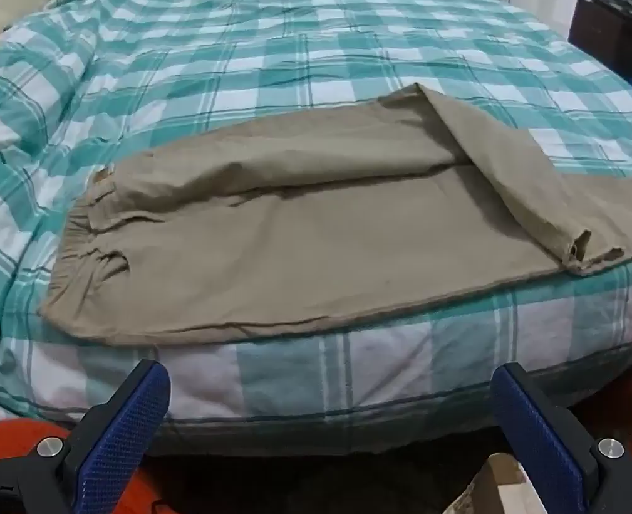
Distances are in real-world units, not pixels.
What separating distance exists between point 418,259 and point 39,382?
424 mm

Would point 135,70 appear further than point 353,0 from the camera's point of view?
No

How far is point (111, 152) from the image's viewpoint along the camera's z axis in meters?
0.571

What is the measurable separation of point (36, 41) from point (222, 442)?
2.910ft

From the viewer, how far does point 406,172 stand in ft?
1.583

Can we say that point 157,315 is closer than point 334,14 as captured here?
Yes

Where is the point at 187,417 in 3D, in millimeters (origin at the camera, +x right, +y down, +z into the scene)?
(-122, 152, 331)

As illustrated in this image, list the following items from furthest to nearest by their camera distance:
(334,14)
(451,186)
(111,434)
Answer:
(334,14) > (451,186) > (111,434)

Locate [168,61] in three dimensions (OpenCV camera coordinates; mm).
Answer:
(-346, -454, 775)

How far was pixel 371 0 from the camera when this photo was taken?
1050mm

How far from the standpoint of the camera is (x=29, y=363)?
1.058 feet

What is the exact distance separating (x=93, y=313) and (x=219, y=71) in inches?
22.86

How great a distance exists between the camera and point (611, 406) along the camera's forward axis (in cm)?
41.7

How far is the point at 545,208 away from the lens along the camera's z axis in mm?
357

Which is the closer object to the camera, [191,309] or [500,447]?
[191,309]

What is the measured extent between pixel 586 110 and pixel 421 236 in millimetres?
579

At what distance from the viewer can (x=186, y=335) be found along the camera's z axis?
0.319 metres

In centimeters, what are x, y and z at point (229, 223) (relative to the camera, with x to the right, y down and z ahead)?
(-9.9, -3.8, 43.3)

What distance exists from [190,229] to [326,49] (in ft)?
1.868

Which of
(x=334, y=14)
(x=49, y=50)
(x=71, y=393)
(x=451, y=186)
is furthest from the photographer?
(x=334, y=14)

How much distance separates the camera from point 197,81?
682mm

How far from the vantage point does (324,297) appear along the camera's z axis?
1.140 ft

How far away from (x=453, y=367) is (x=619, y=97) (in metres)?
0.808
